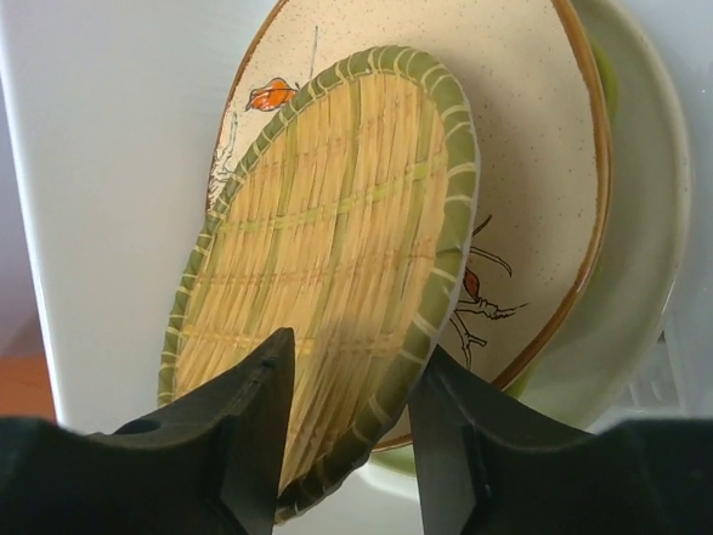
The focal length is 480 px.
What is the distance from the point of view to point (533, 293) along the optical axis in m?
0.136

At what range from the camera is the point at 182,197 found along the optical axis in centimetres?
25.4

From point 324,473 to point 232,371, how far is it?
0.035m

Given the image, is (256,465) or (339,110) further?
(339,110)

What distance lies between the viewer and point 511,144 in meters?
0.145

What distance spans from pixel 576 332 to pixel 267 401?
0.316 ft

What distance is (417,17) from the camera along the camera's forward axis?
0.174 m

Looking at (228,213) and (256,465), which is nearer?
(256,465)

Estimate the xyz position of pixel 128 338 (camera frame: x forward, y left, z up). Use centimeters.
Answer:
(22.6, 11.0, -3.4)

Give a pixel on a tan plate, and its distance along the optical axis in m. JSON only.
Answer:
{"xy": [536, 127], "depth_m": 0.136}

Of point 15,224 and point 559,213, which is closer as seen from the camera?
point 559,213

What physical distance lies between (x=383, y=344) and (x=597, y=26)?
0.113m

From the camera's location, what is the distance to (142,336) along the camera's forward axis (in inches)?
9.09

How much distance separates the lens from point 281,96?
0.755 ft

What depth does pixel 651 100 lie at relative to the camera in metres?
0.136

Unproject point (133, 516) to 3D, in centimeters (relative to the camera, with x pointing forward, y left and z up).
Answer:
(4.9, 2.3, -2.6)

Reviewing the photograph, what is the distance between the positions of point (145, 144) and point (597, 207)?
0.214m

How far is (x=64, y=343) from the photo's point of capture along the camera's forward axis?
0.209 meters
